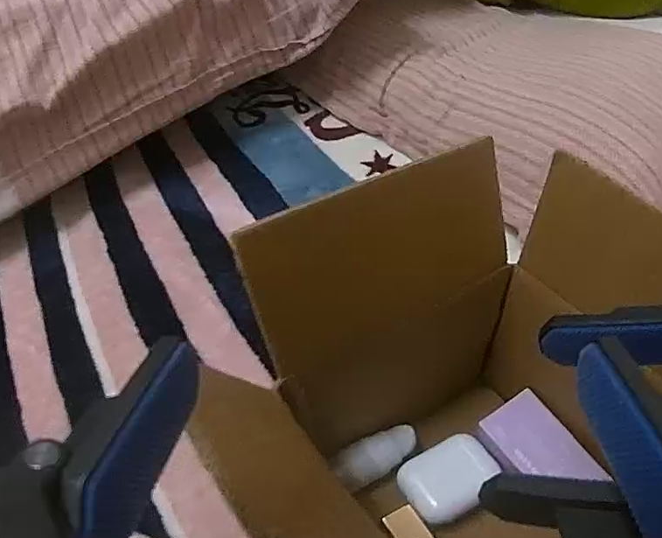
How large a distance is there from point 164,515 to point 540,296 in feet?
0.792

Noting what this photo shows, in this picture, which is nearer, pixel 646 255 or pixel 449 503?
pixel 646 255

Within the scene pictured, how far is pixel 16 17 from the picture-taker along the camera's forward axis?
393 mm

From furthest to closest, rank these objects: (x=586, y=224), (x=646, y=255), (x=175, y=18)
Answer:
(x=175, y=18) > (x=586, y=224) > (x=646, y=255)

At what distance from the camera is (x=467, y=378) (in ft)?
1.036

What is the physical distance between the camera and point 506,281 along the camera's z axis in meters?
0.269

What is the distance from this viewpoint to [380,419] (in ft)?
0.946

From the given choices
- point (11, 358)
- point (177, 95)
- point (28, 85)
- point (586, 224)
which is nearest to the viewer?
point (586, 224)

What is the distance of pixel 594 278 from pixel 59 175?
430 millimetres

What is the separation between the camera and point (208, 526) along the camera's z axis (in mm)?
276

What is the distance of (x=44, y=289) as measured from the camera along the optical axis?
15.88 inches

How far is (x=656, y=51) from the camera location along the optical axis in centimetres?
43.4

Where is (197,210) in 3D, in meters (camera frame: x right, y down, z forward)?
(-0.120, -0.050, 0.468)

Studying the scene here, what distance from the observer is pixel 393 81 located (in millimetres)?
502

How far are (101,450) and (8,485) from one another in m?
0.019

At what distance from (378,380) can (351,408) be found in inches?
0.80

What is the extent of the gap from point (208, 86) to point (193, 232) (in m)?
0.143

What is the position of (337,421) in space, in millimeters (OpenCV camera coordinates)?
(2, 77, 265)

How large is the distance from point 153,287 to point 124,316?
34 mm

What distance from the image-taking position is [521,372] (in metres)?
0.294

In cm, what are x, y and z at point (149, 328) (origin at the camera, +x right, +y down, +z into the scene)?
(-13.3, 4.6, 37.6)

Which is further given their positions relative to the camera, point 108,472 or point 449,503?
point 449,503

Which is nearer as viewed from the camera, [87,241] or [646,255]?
[646,255]
